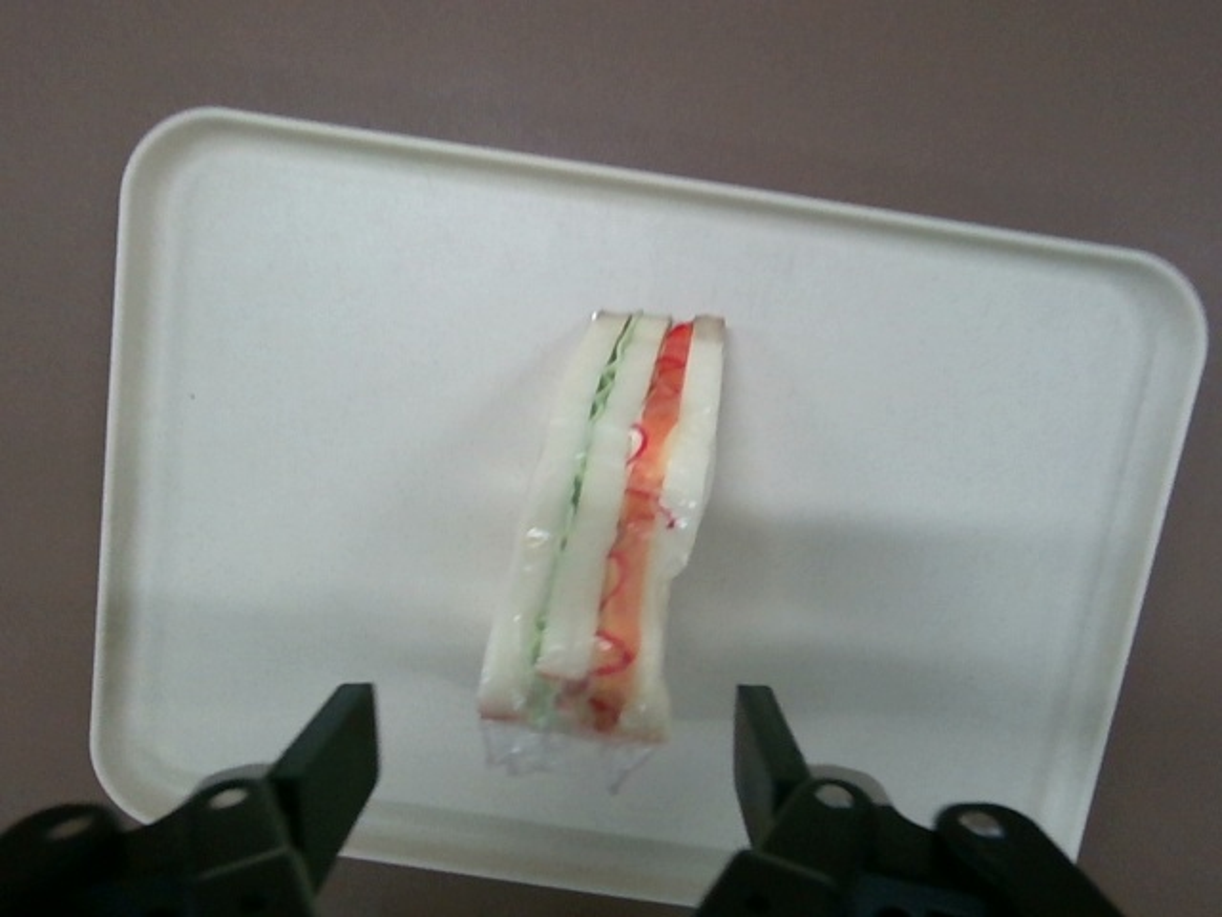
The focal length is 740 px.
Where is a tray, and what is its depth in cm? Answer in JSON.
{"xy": [308, 383], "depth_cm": 27.0}
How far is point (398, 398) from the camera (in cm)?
27.0
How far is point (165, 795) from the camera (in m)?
0.290
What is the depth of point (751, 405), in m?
0.269
